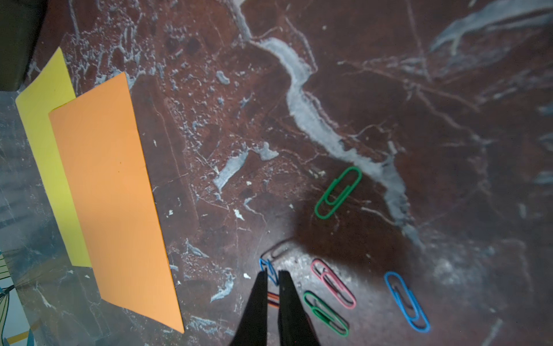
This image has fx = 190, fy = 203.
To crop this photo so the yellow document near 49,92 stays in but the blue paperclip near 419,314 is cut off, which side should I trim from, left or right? right
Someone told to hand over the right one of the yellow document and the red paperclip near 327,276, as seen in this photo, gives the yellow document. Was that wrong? yes
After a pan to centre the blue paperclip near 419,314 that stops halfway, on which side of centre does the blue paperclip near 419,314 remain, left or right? right
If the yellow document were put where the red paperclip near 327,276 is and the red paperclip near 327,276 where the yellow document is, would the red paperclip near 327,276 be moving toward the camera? no
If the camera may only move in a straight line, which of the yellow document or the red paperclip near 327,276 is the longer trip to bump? the yellow document
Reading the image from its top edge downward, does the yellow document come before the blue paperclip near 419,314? yes
